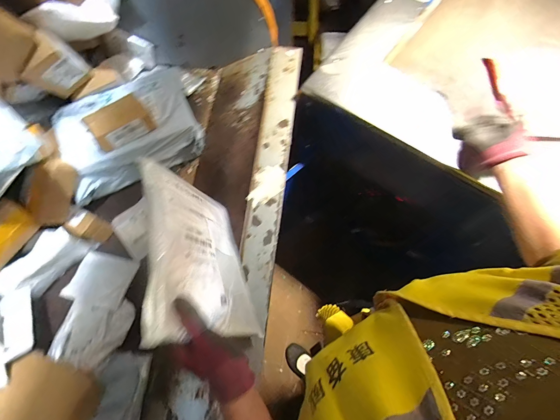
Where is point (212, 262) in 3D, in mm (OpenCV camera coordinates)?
(-102, 79, 432)

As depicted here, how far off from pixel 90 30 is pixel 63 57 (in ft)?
0.243

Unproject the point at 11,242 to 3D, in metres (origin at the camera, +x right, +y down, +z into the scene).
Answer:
(-0.495, 0.060, 0.529)

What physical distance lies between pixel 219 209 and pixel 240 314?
0.662 ft

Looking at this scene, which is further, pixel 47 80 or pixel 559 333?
pixel 47 80

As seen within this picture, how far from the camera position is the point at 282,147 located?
2.084ft

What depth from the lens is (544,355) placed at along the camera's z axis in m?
0.211

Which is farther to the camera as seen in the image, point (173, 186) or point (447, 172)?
point (447, 172)

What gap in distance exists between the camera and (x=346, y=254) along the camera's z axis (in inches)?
48.41

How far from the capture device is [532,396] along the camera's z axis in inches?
7.57

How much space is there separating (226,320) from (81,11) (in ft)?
2.019

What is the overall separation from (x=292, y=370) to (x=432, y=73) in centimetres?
117.1

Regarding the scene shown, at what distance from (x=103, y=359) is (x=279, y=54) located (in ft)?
2.490

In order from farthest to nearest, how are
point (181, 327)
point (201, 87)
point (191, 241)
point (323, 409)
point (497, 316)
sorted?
point (201, 87), point (191, 241), point (181, 327), point (323, 409), point (497, 316)

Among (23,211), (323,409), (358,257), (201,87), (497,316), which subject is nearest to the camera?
(497,316)

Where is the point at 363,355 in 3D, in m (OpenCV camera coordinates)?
(0.087, 0.153, 0.301)

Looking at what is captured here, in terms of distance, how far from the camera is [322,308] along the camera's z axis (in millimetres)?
599

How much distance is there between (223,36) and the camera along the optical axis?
752 mm

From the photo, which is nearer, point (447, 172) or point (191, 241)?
point (191, 241)

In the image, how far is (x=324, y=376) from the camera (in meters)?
0.316

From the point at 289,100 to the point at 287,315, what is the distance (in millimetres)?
954

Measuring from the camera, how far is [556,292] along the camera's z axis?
241mm

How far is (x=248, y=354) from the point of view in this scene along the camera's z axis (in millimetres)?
484
